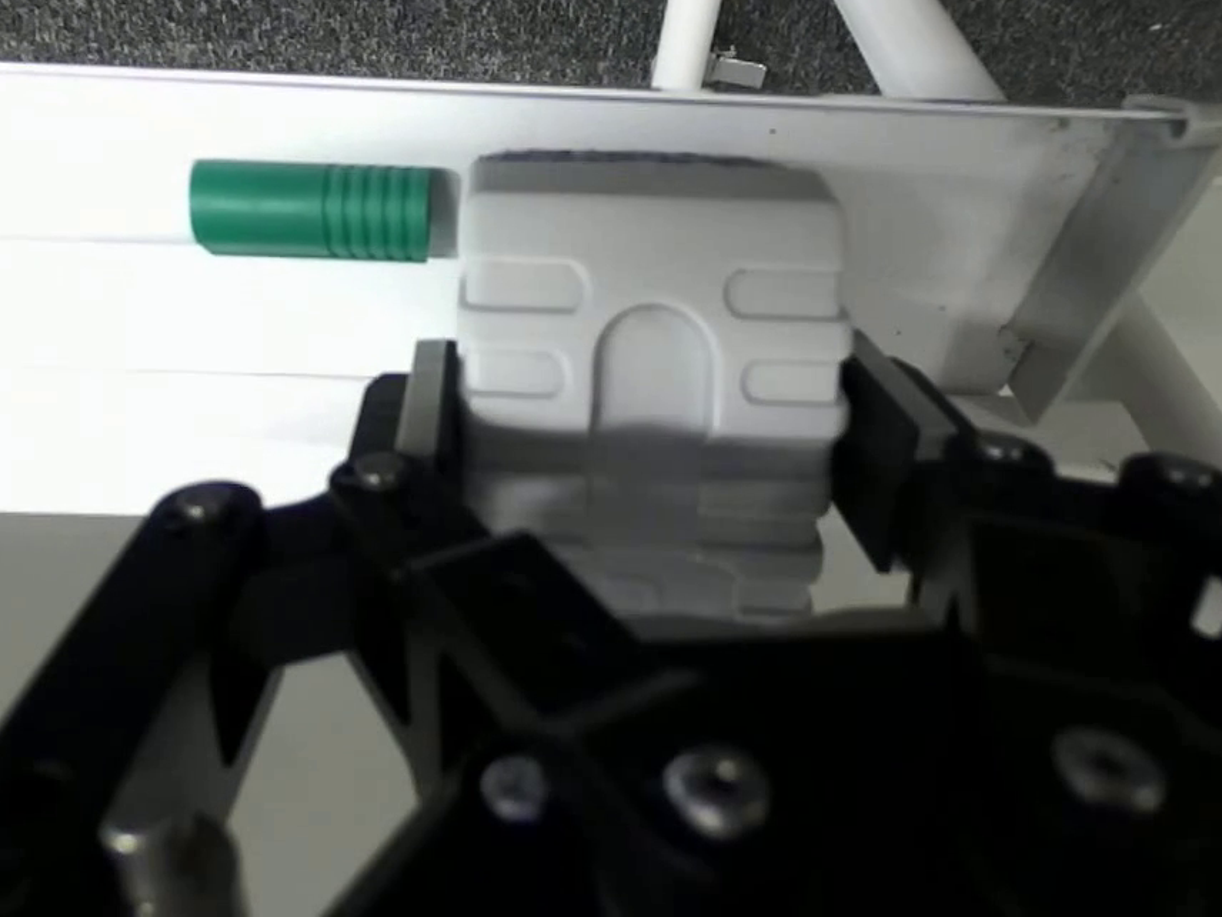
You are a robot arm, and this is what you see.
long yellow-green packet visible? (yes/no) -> no
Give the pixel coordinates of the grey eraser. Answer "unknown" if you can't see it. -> (x=654, y=317)
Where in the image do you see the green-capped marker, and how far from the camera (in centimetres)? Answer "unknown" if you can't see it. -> (x=309, y=210), 17.4 cm
